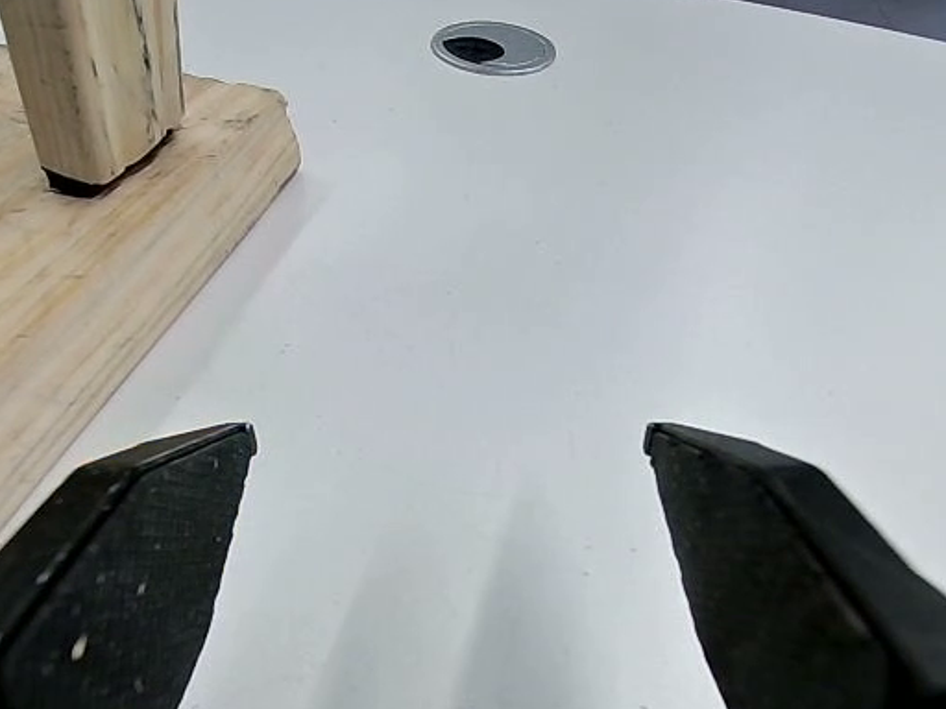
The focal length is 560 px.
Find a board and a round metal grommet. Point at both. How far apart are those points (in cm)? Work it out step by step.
Board: at (21, 296), depth ≈ 12.6 cm
Round metal grommet: at (475, 47), depth ≈ 27.3 cm
Offset across the image ≈ 18.5 cm
Depth offset = 27.3 - 12.6 = 14.7 cm
Total distance = √(offset across the image² + depth offset²) = √(18.5² + 14.7²) = 23.6 cm
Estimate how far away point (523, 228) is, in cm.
19.2
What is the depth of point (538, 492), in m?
0.13
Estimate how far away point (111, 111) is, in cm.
14.4
